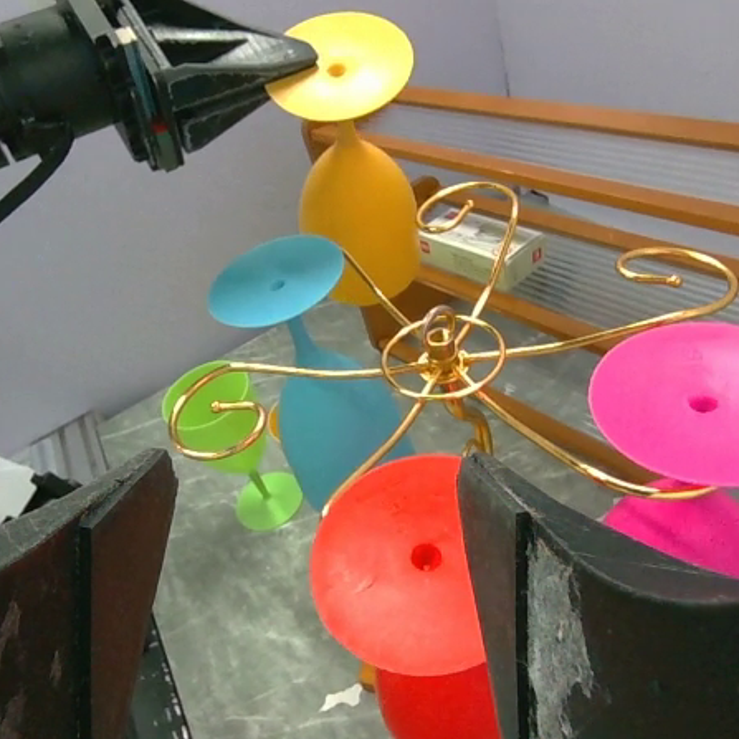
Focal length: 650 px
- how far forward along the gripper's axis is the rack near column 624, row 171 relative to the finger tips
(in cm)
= 30.2
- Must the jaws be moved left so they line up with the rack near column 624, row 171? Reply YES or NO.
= NO
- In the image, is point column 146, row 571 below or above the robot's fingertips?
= below
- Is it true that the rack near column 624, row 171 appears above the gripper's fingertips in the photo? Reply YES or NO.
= YES
